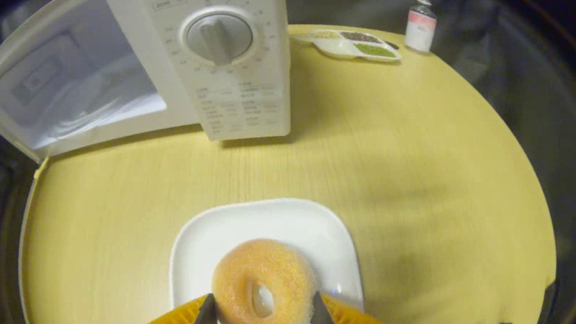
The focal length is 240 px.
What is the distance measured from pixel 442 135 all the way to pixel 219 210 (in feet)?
0.890

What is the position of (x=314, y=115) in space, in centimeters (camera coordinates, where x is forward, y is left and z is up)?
(25.4, -3.0, 6.0)

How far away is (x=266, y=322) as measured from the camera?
0.106 meters

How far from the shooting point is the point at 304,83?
294 millimetres

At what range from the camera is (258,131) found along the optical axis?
209mm

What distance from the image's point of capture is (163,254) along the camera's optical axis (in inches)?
6.38

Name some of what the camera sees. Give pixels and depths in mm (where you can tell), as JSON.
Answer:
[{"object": "sugared doughnut", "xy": [264, 293], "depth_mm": 128}, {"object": "white microwave", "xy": [225, 42], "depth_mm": 121}, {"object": "small bottle", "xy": [420, 25]}, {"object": "white square plate", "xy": [304, 228], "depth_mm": 173}]

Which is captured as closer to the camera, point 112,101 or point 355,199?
point 355,199

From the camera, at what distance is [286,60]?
0.495 feet

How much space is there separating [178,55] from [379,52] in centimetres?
35.0

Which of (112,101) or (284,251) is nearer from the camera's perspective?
(284,251)

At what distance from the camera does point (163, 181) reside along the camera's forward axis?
20.8 cm

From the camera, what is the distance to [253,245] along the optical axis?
0.471 feet

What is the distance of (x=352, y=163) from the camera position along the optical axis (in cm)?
21.3

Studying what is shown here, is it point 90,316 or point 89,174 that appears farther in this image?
point 89,174

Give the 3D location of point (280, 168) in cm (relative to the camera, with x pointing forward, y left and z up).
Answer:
(21.1, 0.7, -0.7)

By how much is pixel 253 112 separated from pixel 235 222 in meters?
0.105

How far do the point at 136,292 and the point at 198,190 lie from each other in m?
0.126
